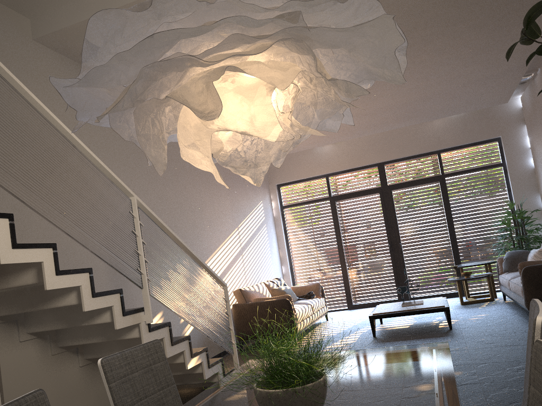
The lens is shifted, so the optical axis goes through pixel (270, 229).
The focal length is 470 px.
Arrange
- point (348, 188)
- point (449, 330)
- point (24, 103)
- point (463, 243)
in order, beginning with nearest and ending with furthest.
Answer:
1. point (24, 103)
2. point (449, 330)
3. point (463, 243)
4. point (348, 188)

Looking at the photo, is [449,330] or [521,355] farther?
[449,330]

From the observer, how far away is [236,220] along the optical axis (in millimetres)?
8172

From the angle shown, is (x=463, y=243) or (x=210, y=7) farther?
(x=463, y=243)

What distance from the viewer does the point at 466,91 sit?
7462mm

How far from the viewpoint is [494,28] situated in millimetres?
5268

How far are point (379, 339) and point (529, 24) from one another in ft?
13.0

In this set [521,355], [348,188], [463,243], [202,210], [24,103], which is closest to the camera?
[24,103]

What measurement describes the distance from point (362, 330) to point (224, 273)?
2276 mm

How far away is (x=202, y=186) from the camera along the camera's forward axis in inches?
280

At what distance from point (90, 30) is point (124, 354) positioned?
1.40m

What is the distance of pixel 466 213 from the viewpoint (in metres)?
9.19

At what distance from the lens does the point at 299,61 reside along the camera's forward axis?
151 centimetres

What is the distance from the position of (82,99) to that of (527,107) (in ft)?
29.1

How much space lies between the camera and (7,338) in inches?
137

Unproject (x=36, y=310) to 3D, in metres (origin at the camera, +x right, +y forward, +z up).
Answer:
(-1.61, 3.22, -0.56)

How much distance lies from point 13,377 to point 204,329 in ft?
5.21

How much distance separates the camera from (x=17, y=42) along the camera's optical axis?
408cm

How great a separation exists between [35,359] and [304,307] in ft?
14.5

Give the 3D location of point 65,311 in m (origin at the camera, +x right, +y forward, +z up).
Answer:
(-1.54, 3.51, -0.62)

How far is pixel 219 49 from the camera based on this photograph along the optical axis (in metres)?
1.27

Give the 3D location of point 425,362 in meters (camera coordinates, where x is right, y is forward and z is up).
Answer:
(0.61, 1.85, -0.53)

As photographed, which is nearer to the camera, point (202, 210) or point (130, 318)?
point (130, 318)
